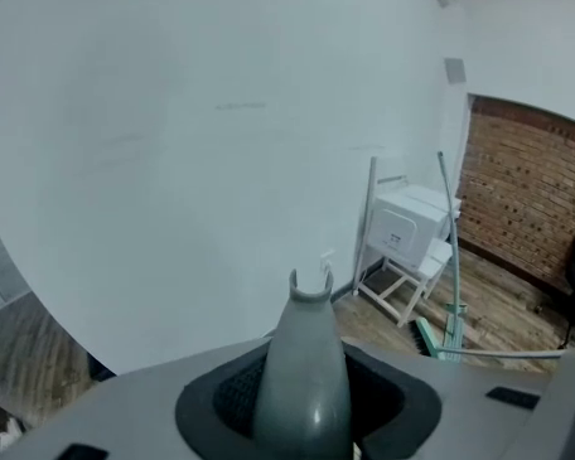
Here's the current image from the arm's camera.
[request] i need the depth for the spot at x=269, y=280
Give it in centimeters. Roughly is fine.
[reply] Around 75 cm.
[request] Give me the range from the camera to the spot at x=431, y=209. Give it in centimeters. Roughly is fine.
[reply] Estimated at 68 cm.
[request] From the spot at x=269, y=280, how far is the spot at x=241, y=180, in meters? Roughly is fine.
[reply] It comes to 0.41 m.
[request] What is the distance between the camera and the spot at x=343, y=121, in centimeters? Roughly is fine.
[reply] It's about 65 cm away.
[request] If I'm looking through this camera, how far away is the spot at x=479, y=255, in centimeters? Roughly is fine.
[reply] 135 cm from the camera.
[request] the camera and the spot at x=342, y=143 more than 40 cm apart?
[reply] yes
